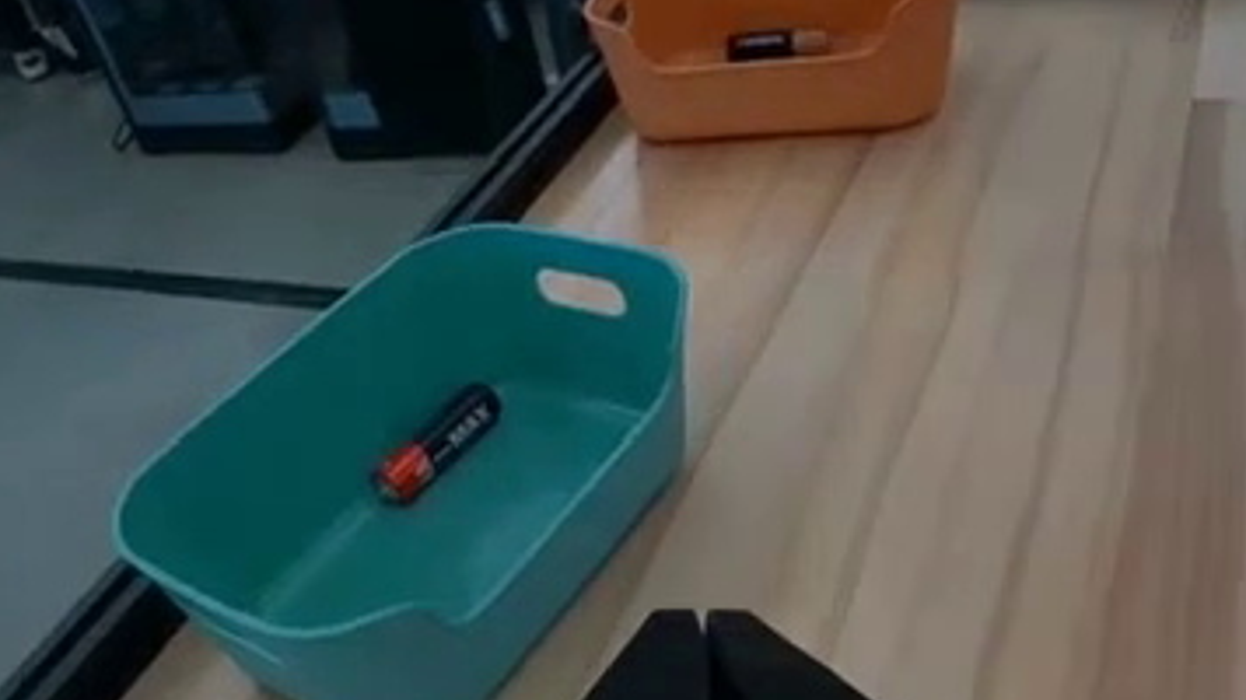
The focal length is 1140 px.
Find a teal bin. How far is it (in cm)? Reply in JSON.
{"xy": [460, 316], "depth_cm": 36.3}
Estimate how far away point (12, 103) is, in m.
3.355
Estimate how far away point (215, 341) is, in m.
2.082
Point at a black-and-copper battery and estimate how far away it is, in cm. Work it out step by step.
Location: (467, 418)
Edges: (382, 494), (495, 395)
Apparent span = sqrt((495 - 382)^2 + (494 - 395)^2) = 150 px
Actual span ≈ 5.0 cm
Depth = focal length * actual span / apparent span = 1140 * 5.0 / 150 = 38.0 cm
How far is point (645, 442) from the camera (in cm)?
30.6
